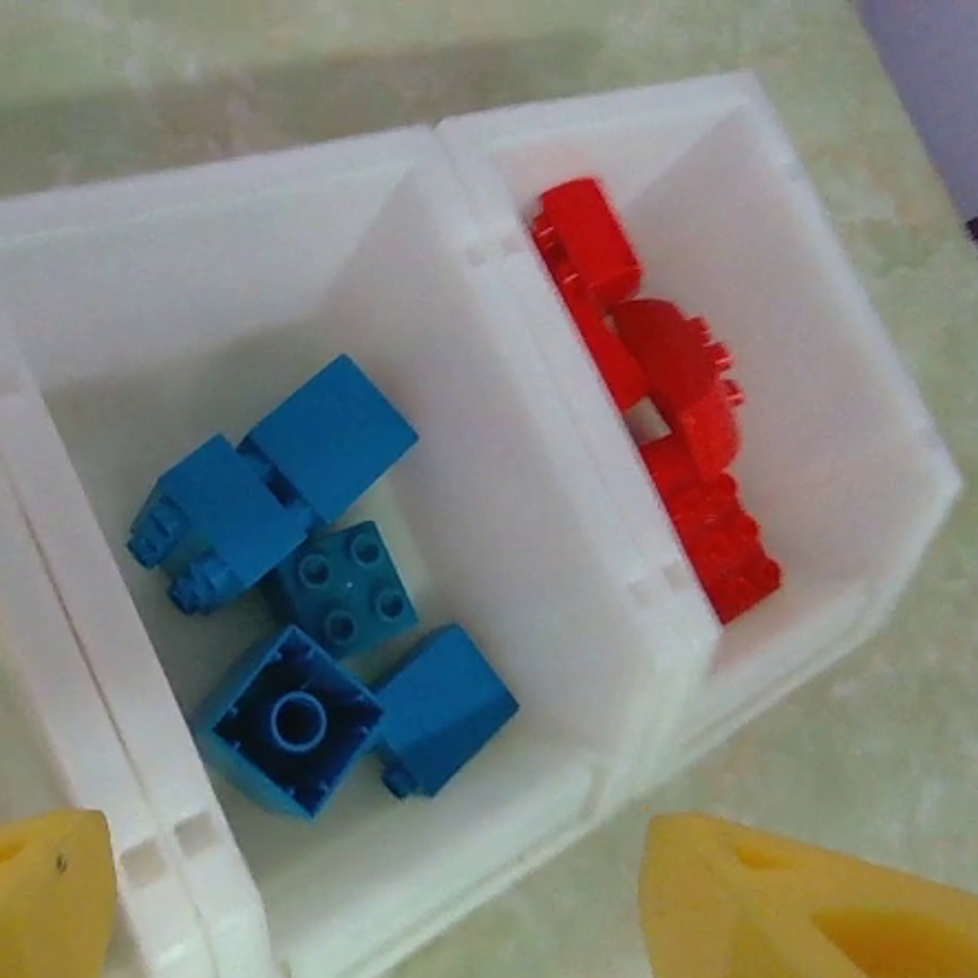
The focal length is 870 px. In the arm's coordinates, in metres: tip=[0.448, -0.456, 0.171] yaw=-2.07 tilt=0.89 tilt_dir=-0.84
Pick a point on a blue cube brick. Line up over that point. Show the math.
Blue cube brick: at (447, 700)
Spot straight below the gripper: (233, 802)
Gap right in the picture ≈ 0.072 m
Gap up in the picture ≈ 0.028 m
Picture right, in the arm's axes = (cos(yaw), sin(yaw)) = (cos(-2.07), sin(-2.07)) = (-0.479, -0.878)
Picture up, in the arm's axes = (-sin(yaw), cos(yaw)) = (0.878, -0.479)
Move = gap right × picture right + gap up × picture up = 0.072 × (-0.479, -0.878) + 0.028 × (0.878, -0.479) = (-0.010, -0.077) m
Target = tip + move = (0.448, -0.456) + (-0.010, -0.077) = (0.438, -0.533) m
Length of the move = √((-0.010)² + (-0.077)²) = 0.078 m
Already lined up (within 0.02 m)? 0.078 ≥ 0.02, so no
